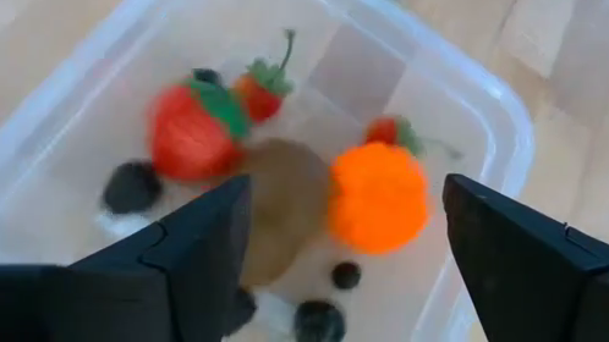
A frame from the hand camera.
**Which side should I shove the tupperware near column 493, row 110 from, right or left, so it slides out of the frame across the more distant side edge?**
right

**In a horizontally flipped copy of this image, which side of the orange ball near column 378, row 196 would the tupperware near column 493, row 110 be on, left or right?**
left

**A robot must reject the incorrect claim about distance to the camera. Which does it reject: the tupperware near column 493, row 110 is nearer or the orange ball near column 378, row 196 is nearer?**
the tupperware is nearer

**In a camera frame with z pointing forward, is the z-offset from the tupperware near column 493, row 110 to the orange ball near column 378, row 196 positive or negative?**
negative

